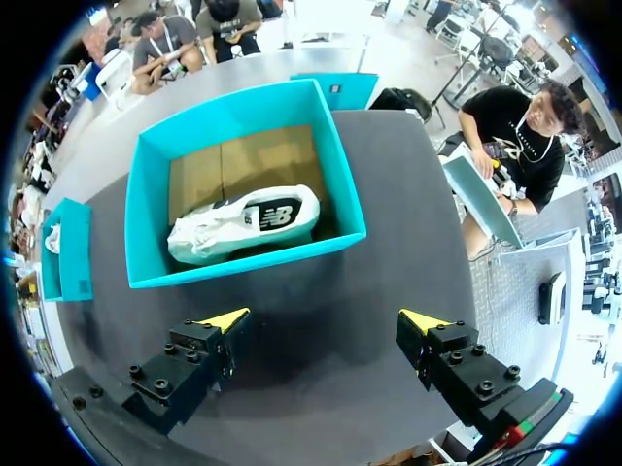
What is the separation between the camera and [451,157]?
662mm

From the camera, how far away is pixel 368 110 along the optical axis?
1.493ft

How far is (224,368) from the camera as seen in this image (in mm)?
73

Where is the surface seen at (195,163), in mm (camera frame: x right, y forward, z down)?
(-293, 373, -171)

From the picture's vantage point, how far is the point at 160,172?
0.33 metres

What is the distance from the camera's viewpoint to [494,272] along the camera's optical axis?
128.8cm

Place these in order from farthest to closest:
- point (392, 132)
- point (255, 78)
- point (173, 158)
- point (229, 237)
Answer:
point (255, 78)
point (392, 132)
point (173, 158)
point (229, 237)

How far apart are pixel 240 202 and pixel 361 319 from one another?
0.30m

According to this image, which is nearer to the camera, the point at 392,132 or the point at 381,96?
the point at 392,132

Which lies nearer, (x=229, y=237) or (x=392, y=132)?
(x=229, y=237)

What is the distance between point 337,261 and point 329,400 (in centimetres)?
30.9

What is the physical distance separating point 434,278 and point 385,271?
0.415ft

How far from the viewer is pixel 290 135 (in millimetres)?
407

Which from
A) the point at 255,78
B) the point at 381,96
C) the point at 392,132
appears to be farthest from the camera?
the point at 255,78

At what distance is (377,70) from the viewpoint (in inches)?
59.07

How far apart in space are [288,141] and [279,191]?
17.8cm

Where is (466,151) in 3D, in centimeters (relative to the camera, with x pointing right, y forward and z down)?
(62.5, 68.3, -38.4)

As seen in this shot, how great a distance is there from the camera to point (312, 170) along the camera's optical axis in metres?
0.40

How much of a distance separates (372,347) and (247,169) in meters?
0.45

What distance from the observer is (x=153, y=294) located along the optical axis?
1.080ft

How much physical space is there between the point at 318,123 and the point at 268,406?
1.940ft

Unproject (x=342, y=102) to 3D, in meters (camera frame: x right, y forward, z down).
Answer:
(0.092, 0.899, -0.717)

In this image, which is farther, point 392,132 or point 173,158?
point 392,132
